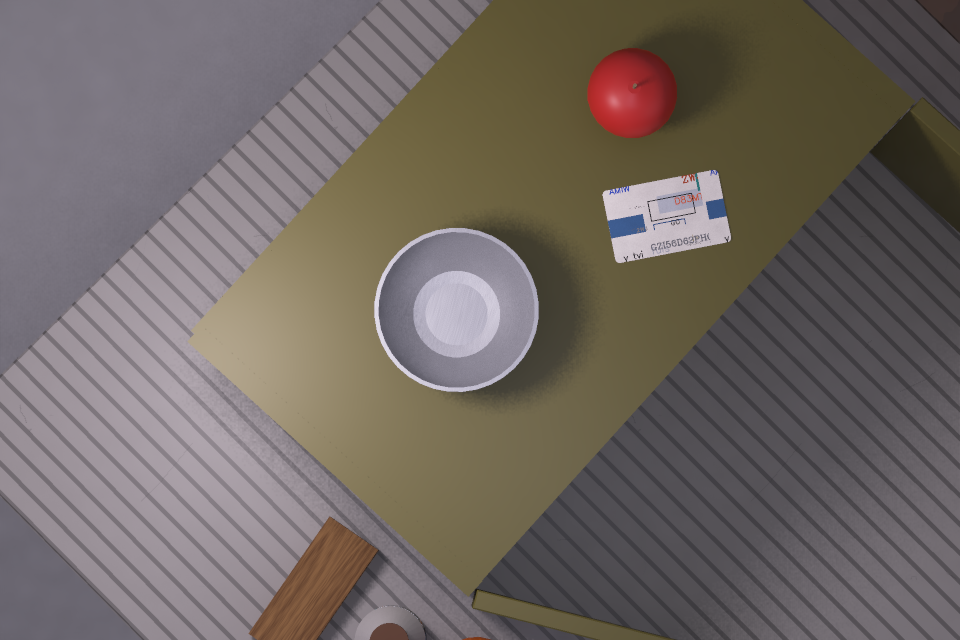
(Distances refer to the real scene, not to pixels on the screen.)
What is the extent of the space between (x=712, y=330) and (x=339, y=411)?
0.388m

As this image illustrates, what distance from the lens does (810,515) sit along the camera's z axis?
2699 mm

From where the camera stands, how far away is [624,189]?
97.21 inches

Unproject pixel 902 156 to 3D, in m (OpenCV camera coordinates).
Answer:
(0.329, -0.127, 2.634)

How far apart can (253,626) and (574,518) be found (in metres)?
0.269

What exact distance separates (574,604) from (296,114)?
0.452m

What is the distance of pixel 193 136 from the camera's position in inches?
139.43

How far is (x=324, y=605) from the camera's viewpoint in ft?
8.723

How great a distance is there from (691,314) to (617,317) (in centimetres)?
5.4

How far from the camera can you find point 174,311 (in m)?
2.708

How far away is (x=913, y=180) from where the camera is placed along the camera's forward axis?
2.680m

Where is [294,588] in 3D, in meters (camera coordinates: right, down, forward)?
(-0.146, 0.211, 2.660)

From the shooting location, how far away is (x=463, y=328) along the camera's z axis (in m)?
2.458

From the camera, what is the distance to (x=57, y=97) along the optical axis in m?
3.544

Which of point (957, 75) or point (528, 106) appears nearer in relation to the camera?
point (528, 106)

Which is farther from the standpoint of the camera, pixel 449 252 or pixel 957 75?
pixel 957 75
